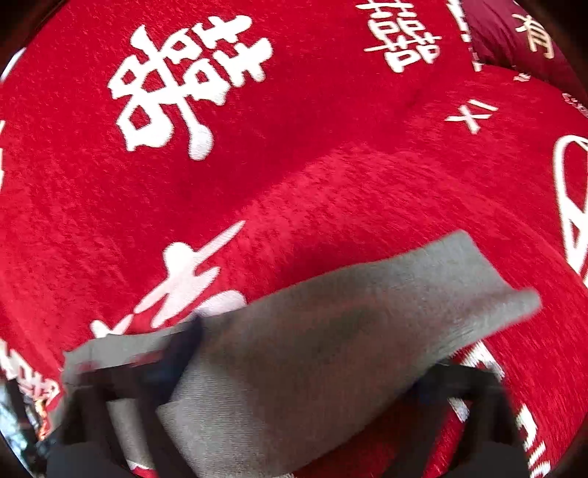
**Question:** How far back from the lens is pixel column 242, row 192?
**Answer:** 26.6 centimetres

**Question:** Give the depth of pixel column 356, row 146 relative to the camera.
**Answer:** 26.8 centimetres

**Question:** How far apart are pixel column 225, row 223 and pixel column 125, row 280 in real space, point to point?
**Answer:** 16.9 centimetres

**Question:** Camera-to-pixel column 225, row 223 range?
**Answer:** 27.1 centimetres

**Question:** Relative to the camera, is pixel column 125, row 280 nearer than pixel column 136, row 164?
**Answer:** No

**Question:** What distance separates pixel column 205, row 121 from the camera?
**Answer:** 20.6 centimetres

